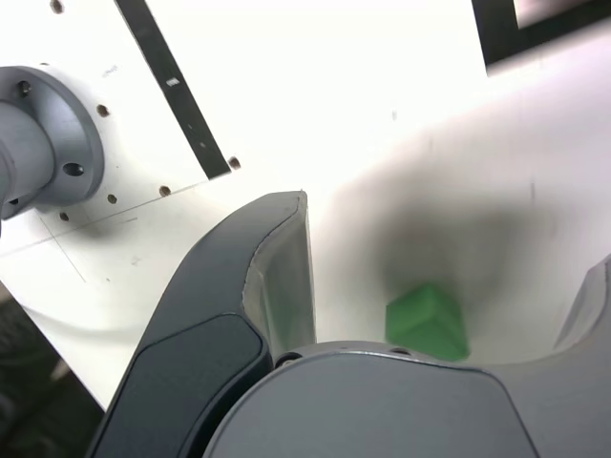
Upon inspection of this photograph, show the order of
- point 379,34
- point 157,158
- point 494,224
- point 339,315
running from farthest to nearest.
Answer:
point 339,315 > point 157,158 > point 494,224 > point 379,34

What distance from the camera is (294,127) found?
23.9cm

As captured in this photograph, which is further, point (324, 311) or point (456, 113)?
point (324, 311)

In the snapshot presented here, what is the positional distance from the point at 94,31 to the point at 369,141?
19.3cm

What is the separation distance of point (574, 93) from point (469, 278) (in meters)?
0.13

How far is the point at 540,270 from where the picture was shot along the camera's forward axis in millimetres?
243

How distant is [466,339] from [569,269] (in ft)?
0.26

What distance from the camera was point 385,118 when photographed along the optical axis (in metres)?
0.22

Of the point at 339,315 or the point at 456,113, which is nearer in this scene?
the point at 456,113

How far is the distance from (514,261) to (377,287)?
93mm

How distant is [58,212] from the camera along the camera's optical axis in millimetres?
319

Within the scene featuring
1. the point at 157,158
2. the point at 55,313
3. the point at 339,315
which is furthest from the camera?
the point at 55,313

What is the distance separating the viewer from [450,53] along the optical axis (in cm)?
20.1

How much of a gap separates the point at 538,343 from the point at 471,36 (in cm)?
21.4

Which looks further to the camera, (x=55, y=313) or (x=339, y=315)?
(x=55, y=313)

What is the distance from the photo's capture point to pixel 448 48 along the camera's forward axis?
20.0 cm

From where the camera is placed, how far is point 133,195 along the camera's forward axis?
29.2 cm

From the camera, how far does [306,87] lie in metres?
0.23

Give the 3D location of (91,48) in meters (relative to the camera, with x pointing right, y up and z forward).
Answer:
(-0.141, 0.121, 0.246)

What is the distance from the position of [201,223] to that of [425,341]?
18.2cm

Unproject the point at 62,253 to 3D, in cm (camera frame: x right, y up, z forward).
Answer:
(-22.1, -2.2, 34.1)

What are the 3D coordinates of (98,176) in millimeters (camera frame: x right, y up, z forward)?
(-158, 41, 287)

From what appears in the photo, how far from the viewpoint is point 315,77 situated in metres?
0.22
